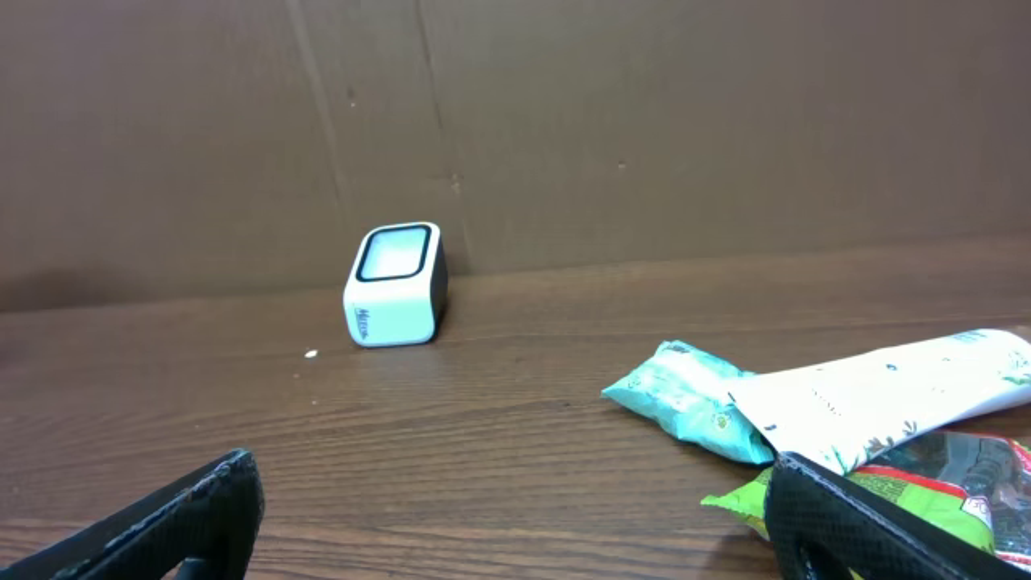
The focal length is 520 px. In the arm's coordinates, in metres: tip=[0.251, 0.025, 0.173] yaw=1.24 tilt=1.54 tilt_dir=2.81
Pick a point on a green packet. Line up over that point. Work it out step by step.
Green packet: pixel (954, 476)
Spot straight below the gripper: below the picture
Error right in the picture ~ 0.199 m
Error up in the picture ~ 0.120 m
Picture right, in the arm's axes = (cos(yaw), sin(yaw)) = (cos(1.24), sin(1.24)) = (0.325, 0.946)
Picture up, in the arm's axes = (-sin(yaw), cos(yaw)) = (-0.946, 0.325)
Move = error right * picture right + error up * picture up = 0.199 * (0.325, 0.946) + 0.120 * (-0.946, 0.325) = (-0.049, 0.227) m
Goal = tip + move = (0.251, 0.025) + (-0.049, 0.227) = (0.202, 0.252) m
Distance to move = sqrt((-0.049)**2 + 0.227**2) = 0.232 m
Lined up before the move (within 0.02 m)? 0.232 >= 0.02, so no
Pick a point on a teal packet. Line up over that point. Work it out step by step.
Teal packet: pixel (670, 392)
Spot straight below the gripper: below the picture
Error right in the picture ~ 0.084 m
Error up in the picture ~ 0.214 m
Picture right, in the arm's axes = (cos(yaw), sin(yaw)) = (cos(1.24), sin(1.24)) = (0.325, 0.946)
Picture up, in the arm's axes = (-sin(yaw), cos(yaw)) = (-0.946, 0.325)
Move = error right * picture right + error up * picture up = 0.084 * (0.325, 0.946) + 0.214 * (-0.946, 0.325) = (-0.175, 0.149) m
Goal = tip + move = (0.251, 0.025) + (-0.175, 0.149) = (0.076, 0.174) m
Distance to move = sqrt((-0.175)**2 + 0.149**2) = 0.230 m
Lined up before the move (within 0.02 m)? 0.230 >= 0.02, so no
